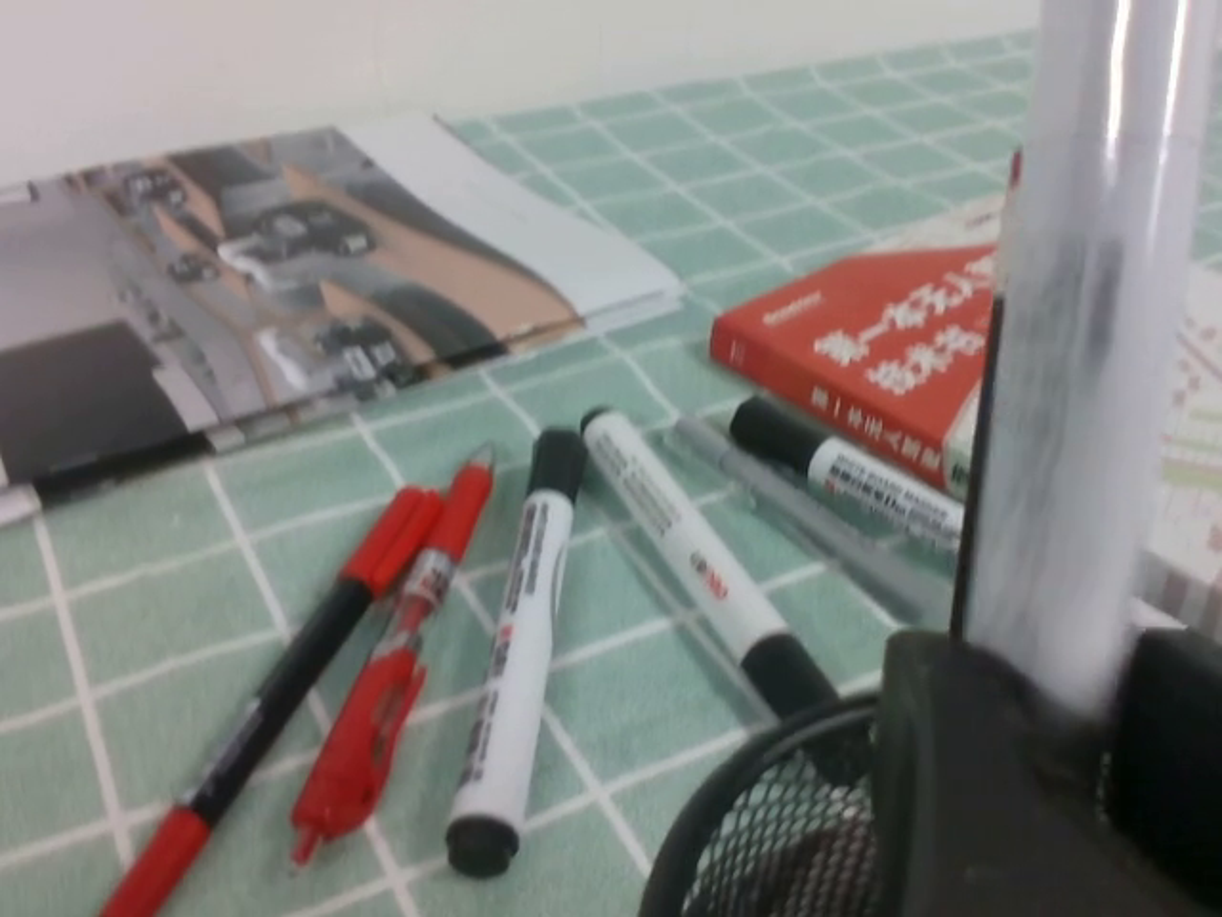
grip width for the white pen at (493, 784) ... 0.6 inches
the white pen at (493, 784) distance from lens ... 9.6 inches
